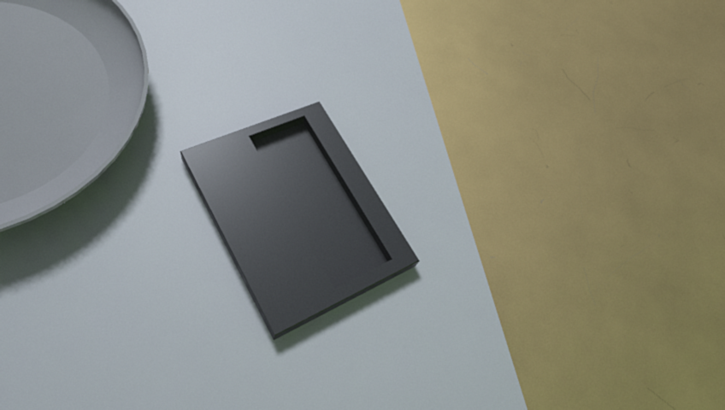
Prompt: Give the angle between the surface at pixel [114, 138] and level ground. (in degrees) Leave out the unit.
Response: 30

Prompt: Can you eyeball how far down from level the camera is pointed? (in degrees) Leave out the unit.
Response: 62

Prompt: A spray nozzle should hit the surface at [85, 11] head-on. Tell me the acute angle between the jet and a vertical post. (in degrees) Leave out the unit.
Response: 28

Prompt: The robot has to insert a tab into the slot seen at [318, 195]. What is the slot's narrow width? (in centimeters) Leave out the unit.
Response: 3

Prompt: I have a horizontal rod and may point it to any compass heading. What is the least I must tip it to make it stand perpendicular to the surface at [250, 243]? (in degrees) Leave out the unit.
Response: 90

